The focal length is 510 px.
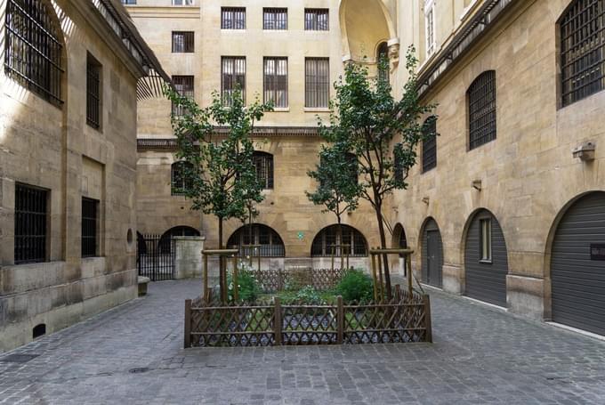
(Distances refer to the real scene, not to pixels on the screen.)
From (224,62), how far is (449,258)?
16.8m

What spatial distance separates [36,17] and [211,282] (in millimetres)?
14250

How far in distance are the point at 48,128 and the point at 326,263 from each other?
18040 mm

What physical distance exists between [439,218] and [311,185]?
32.1 feet

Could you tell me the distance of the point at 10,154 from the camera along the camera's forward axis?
365 inches

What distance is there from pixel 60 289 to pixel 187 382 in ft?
18.5

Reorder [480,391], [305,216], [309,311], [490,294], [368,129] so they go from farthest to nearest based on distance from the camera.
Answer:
[305,216] > [490,294] > [368,129] > [309,311] > [480,391]

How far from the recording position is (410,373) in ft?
24.3

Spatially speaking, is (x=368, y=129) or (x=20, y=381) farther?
(x=368, y=129)

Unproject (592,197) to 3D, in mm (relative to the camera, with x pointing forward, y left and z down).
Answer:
(9945, -5636, -104)

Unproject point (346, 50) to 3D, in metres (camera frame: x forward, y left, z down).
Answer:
(27.50, -2.37, -8.19)

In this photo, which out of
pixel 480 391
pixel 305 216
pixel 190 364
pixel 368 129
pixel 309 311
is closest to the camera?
pixel 480 391

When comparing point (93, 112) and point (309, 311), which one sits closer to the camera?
point (309, 311)

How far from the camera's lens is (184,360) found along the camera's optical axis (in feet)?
27.2

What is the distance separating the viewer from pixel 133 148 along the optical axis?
56.2ft

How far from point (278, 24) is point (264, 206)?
10.1 m

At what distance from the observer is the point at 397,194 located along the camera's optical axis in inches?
1003

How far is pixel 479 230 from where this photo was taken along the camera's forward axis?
15.3m

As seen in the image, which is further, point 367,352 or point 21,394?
point 367,352

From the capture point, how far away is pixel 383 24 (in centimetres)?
2753

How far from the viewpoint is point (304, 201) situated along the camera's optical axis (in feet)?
88.7

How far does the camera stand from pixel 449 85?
694 inches

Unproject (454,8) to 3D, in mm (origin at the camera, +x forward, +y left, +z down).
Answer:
(17734, -5264, -6730)
